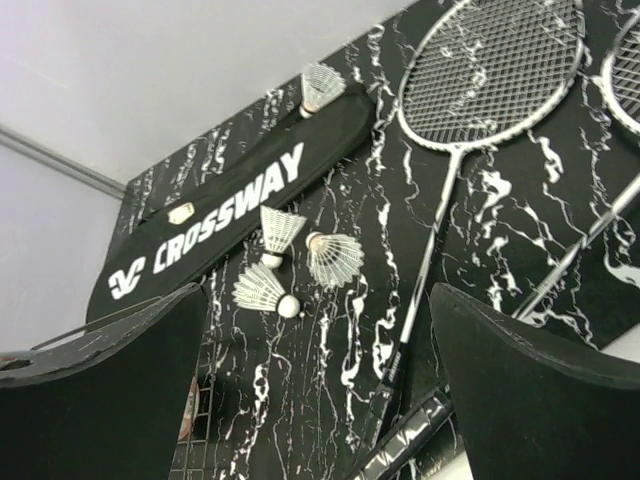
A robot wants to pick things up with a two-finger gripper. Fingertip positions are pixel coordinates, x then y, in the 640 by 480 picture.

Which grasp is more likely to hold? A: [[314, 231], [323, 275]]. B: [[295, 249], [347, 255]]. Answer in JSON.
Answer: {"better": "A", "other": "slips"}

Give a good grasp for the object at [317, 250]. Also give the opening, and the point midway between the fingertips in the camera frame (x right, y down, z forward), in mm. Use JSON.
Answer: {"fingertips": [[320, 222], [340, 265]], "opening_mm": 75, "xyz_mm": [8, -2, 486]}

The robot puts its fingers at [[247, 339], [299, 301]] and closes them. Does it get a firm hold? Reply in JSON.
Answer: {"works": false, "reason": "slips"}

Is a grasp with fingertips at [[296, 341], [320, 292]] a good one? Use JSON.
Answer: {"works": false, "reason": "misses"}

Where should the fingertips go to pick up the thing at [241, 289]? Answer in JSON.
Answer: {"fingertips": [[237, 313], [277, 269]]}

